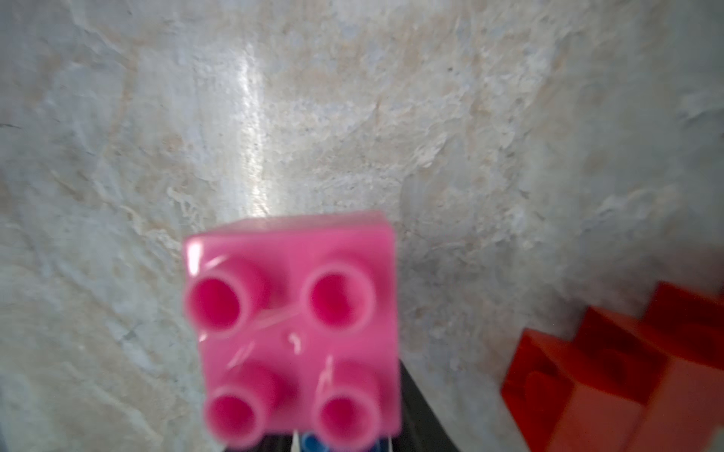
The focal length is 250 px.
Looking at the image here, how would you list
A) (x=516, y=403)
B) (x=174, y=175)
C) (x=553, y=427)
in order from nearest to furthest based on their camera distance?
(x=553, y=427), (x=516, y=403), (x=174, y=175)

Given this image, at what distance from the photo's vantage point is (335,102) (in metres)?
0.106

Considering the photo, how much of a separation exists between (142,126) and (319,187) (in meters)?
0.092

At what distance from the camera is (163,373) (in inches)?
5.77

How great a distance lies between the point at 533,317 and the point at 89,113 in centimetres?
22.7

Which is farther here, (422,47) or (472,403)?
(472,403)

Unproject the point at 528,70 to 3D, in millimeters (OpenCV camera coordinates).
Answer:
(67, -53, 93)

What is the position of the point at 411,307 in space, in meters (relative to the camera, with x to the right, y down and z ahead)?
(0.029, 0.035, 0.116)

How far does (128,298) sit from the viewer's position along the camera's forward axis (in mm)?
142

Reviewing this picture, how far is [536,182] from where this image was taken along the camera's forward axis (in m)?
0.099

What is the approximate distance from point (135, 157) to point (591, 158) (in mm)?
199

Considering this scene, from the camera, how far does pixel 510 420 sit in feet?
0.383

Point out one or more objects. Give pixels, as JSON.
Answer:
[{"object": "pink brick", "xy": [291, 324]}]

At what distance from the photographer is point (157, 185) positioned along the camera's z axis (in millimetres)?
127

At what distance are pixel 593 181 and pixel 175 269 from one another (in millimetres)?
191

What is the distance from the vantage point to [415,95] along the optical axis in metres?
0.101

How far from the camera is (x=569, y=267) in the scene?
102 millimetres

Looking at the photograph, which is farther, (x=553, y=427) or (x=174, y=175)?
(x=174, y=175)
